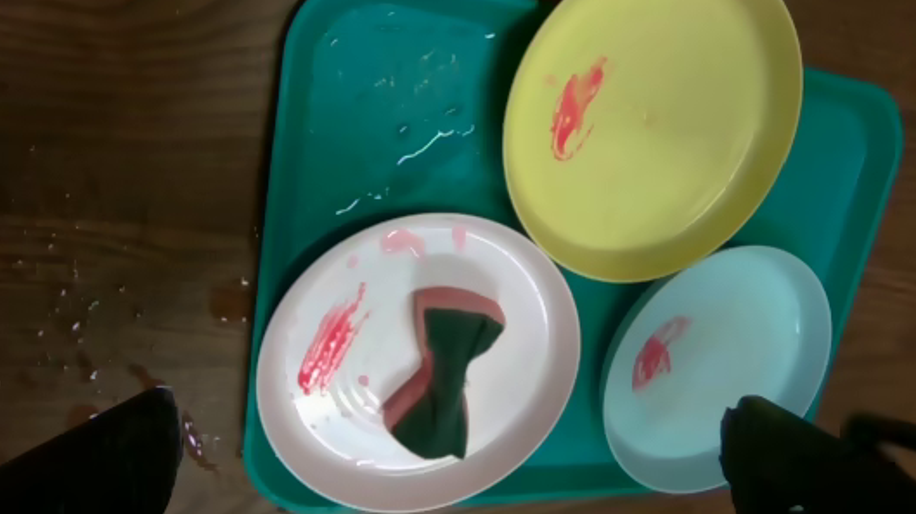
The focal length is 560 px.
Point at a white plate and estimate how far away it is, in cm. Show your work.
Location: (423, 251)
Edge pixels: (258, 363), (577, 363)
Apparent span = 577 - 258 = 319 px
Physical span ≈ 18.7 cm
Depth = focal length × physical span / apparent span = 560 × 18.7 / 319 = 32.8 cm
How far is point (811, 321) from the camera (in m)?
0.41
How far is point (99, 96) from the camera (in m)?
0.26
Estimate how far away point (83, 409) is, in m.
0.29
